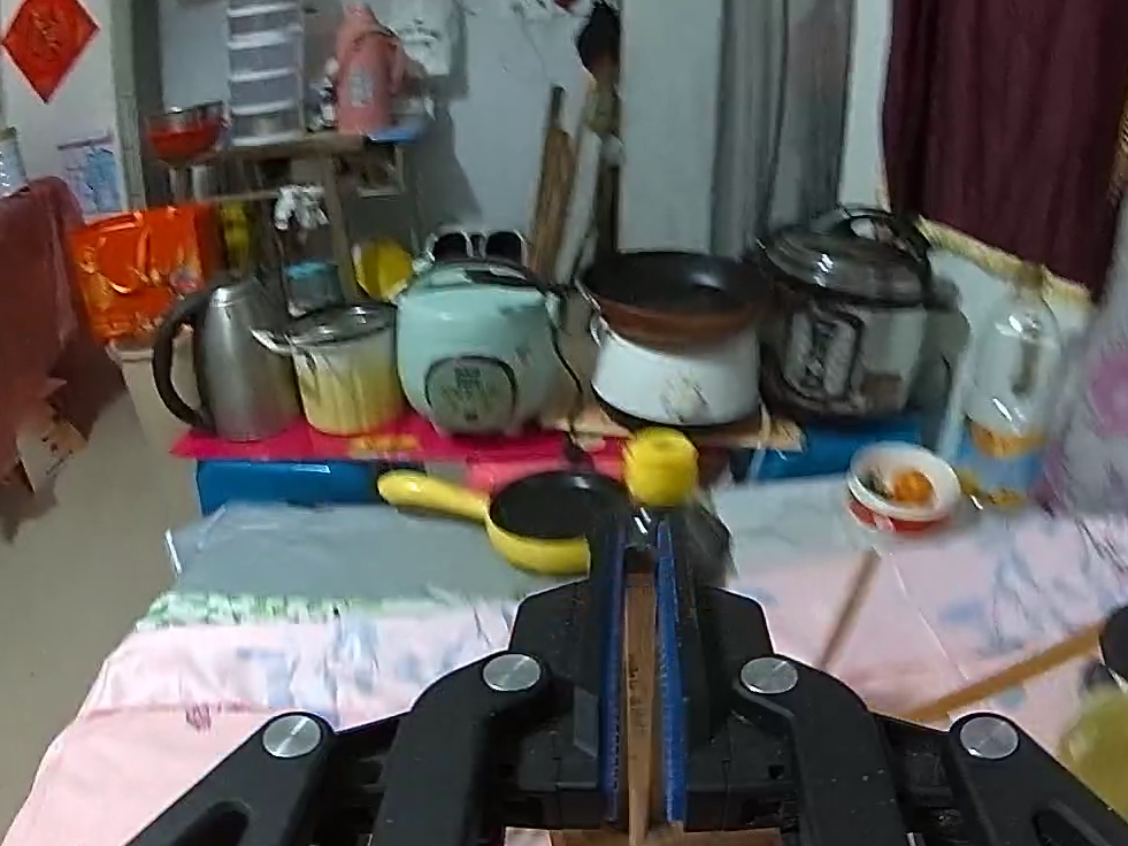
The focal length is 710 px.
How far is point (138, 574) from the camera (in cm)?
121.6
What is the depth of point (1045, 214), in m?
0.702
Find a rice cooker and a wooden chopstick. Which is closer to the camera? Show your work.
Rice cooker: at (857, 299), depth ≈ 89.6 cm
Wooden chopstick: at (1074, 647), depth ≈ 50.9 cm
Compare the depths: 50.9 < 89.6
Answer: wooden chopstick
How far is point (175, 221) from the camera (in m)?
1.570
